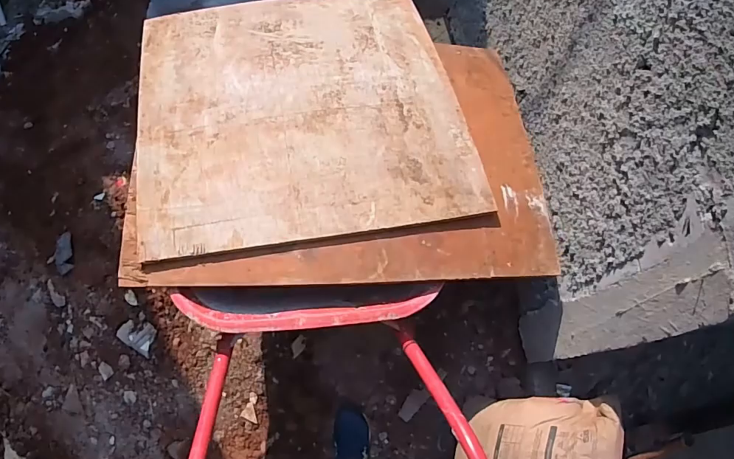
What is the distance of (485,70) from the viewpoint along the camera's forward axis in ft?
3.983

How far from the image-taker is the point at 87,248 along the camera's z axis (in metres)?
1.352

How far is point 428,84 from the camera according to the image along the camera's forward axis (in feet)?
3.719

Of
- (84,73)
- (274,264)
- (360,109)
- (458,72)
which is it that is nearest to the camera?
(274,264)

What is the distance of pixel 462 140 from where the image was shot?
1.070m

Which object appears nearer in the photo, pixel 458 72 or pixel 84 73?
pixel 458 72

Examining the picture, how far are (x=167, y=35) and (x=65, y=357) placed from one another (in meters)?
1.151

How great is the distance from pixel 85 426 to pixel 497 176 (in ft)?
4.907

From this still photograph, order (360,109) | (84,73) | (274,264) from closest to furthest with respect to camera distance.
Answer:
(274,264)
(360,109)
(84,73)

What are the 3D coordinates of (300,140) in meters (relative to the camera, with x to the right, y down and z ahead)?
(-0.149, -0.206, 1.028)

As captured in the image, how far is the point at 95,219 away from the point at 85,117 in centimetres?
58.6

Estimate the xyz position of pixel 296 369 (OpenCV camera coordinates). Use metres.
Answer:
(-0.216, 0.448, 1.387)

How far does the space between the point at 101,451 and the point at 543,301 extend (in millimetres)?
1473

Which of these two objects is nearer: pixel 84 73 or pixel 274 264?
pixel 274 264

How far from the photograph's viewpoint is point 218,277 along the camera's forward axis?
2.958 feet

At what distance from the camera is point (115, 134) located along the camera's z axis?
5.246 feet

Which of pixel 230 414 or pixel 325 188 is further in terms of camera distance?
pixel 230 414

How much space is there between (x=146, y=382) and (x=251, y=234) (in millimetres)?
756

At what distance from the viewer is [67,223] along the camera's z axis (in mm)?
1413

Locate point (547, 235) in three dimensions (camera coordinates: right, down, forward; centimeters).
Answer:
(44.2, 1.3, 104.4)

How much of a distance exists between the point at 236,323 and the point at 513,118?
34.74 inches

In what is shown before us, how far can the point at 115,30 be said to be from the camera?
186.0 cm

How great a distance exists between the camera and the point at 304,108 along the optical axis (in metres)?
1.057
